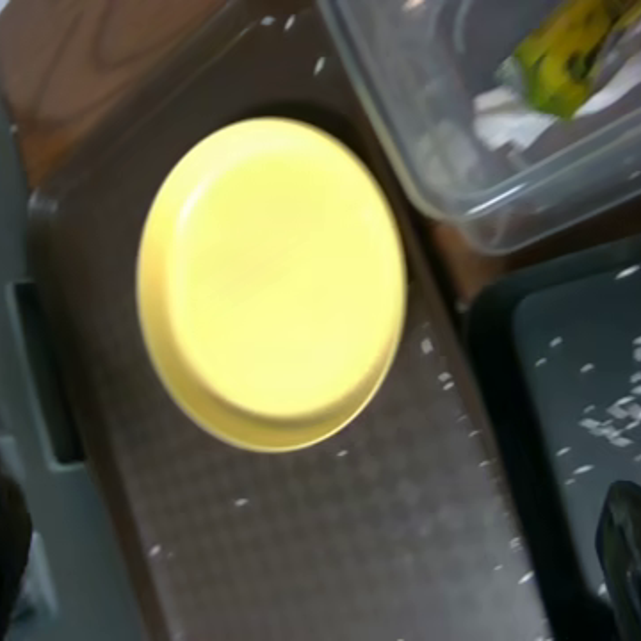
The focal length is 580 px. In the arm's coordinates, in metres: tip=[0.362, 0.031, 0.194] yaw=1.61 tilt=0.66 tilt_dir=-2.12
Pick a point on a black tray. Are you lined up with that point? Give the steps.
Black tray: at (563, 300)
Spot straight below the gripper: (549, 366)
Gap right in the picture ≈ 0.005 m
Gap up in the picture ≈ 0.030 m
Picture right, in the arm's axes = (cos(yaw), sin(yaw)) = (cos(1.61), sin(1.61)) = (-0.039, 0.999)
Picture up, in the arm's axes = (-sin(yaw), cos(yaw)) = (-0.999, -0.039)
Move = gap right × picture right + gap up × picture up = 0.005 × (-0.039, 0.999) + 0.030 × (-0.999, -0.039) = (-0.030, 0.004) m
Target = tip + move = (0.362, 0.031) + (-0.030, 0.004) = (0.332, 0.035) m
Distance to move = √((-0.030)² + 0.004²) = 0.030 m
Lined up (within 0.02 m)? 0.030 ≥ 0.02, so no
